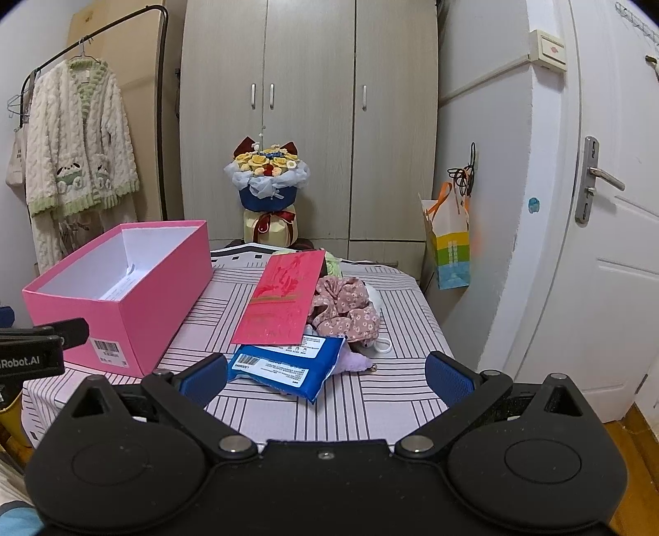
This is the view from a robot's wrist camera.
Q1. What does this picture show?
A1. A table with a patterned cloth holds an open pink box, a red envelope, a blue packet and a scrunchie, with a pale wardrobe, a clothes rack and a white door around it and black gripper parts in front.

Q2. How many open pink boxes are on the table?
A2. There is one open pink box on the table.

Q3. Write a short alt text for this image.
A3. Black gripper facing a cluttered table in a room with a wardrobe and a white door.

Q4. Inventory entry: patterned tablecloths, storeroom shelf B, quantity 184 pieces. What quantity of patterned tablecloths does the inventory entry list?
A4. The entry lists 184 pieces.

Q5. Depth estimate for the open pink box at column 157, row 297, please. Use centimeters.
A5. 34.8 centimeters

